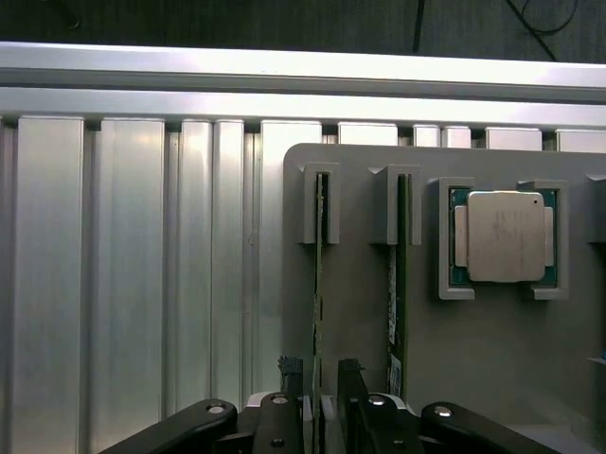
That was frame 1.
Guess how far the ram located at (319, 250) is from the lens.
161 millimetres
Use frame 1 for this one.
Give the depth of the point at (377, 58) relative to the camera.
196 millimetres
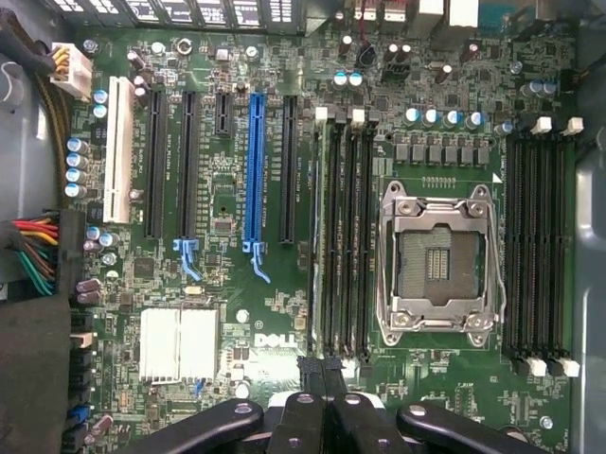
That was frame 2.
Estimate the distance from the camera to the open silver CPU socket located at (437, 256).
234 millimetres
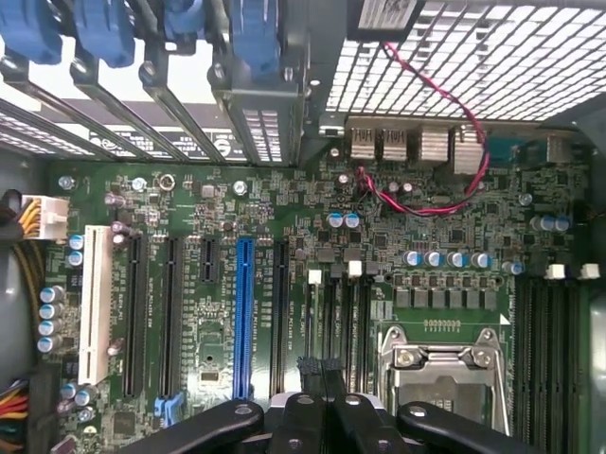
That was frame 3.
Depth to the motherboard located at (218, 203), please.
218 millimetres
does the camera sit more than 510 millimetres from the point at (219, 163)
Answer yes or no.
no
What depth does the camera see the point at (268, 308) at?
217 millimetres
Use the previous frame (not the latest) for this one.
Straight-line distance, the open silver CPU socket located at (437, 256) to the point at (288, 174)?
106 millimetres
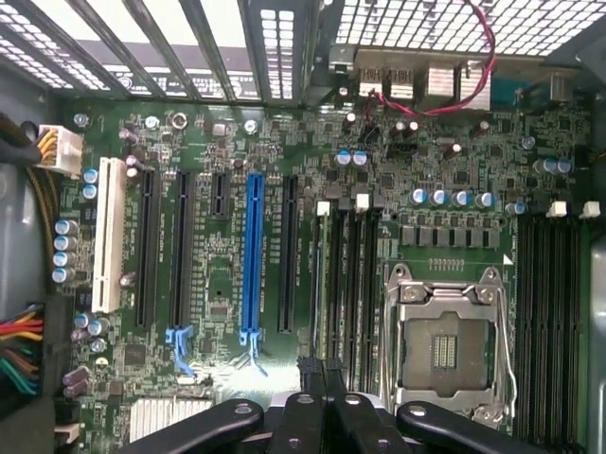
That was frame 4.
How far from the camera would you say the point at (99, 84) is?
200 millimetres
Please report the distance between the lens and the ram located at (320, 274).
221 millimetres
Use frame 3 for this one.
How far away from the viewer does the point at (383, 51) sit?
123 millimetres
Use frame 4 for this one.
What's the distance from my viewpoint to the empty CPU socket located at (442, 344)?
221 millimetres
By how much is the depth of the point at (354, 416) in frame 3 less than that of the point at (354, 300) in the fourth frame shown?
121 millimetres
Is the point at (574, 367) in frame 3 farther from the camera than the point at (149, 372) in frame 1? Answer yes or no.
yes
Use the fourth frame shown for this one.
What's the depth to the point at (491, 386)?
221 millimetres
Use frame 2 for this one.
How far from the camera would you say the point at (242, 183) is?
233 millimetres
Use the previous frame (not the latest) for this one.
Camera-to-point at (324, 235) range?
219 millimetres
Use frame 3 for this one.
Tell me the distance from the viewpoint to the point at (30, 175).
207 millimetres
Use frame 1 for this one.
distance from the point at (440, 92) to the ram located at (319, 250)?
114 millimetres
